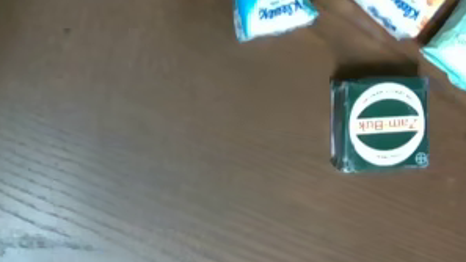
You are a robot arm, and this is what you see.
The breadth of the dark-green box at (380,124) is about 6.7 cm.
